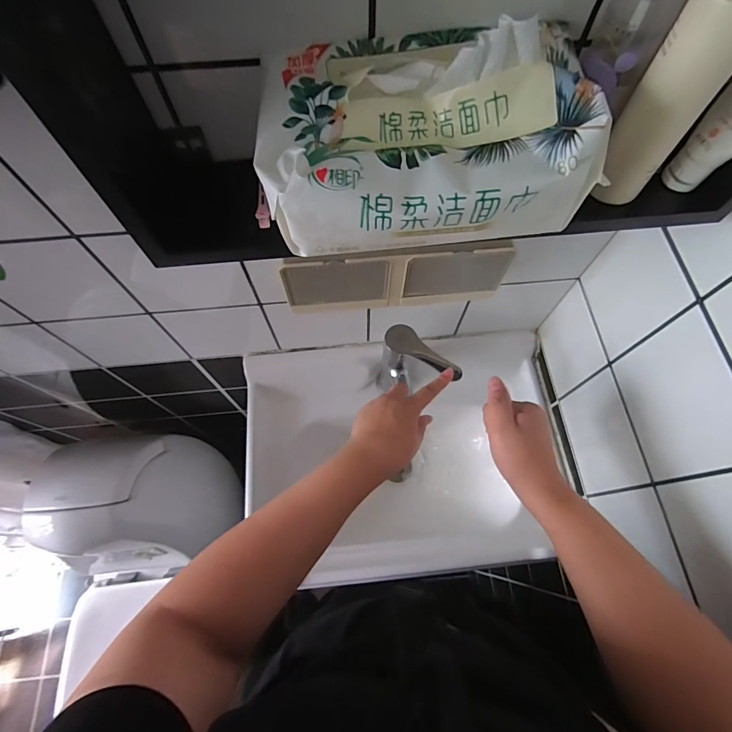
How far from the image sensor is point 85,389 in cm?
90.0

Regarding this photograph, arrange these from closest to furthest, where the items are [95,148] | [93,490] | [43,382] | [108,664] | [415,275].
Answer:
[95,148]
[108,664]
[415,275]
[93,490]
[43,382]

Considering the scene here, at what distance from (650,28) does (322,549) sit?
18.44 inches

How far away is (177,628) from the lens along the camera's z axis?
303mm

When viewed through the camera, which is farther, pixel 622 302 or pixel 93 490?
pixel 93 490

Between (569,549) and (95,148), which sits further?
(569,549)

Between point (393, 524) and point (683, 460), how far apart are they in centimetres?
48.2

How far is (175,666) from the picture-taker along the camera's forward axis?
27.4 centimetres

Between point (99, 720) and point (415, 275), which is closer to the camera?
point (99, 720)

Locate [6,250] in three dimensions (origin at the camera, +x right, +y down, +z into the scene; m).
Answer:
(-0.595, -0.192, 0.659)

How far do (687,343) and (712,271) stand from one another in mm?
72

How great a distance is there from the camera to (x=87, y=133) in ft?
0.736

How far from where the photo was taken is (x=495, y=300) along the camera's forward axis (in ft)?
2.310

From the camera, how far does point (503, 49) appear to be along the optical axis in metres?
0.234

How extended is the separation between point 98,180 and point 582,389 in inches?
23.59

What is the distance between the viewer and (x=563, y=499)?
373 mm

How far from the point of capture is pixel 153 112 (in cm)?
29.3

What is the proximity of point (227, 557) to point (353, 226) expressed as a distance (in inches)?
11.73

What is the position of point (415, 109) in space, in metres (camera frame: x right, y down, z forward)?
(0.033, -0.170, 0.264)

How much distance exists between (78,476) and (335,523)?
0.585 meters

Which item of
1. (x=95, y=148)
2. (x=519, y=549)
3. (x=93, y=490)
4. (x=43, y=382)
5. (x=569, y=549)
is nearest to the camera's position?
(x=95, y=148)

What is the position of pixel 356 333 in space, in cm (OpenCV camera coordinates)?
(-1.6, -5.5, 68.3)

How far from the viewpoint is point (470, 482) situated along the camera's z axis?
719 millimetres
